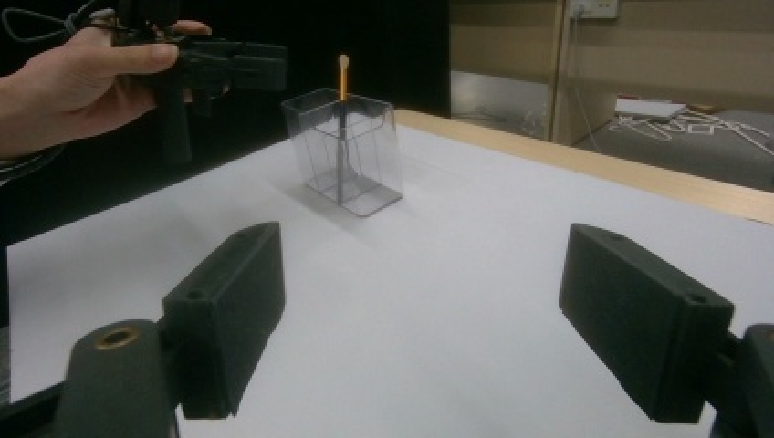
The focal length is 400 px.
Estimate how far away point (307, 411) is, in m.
0.240
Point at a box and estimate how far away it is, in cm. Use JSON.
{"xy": [353, 156], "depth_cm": 36.8}
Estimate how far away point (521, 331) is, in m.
0.269
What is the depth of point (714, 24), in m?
1.248
